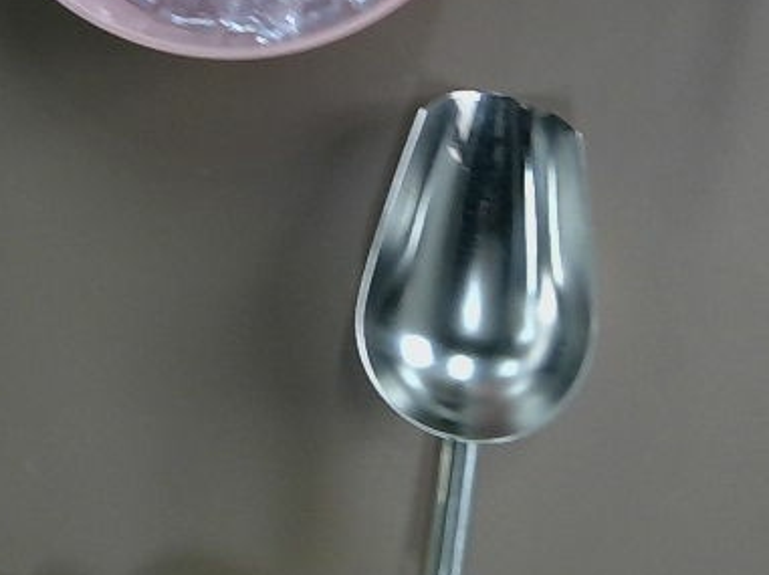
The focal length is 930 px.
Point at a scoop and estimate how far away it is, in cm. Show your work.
Pixel: (475, 307)
Opposite edges: (366, 370), (582, 370)
Size in the image = 582 - 366 = 216 px
Physical size ≈ 8.9 cm
Depth = focal length * physical size / size in the image = 930 * 8.9 / 216 = 38.3 cm
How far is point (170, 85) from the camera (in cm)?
41.6
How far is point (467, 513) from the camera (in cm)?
38.4
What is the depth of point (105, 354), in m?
0.423
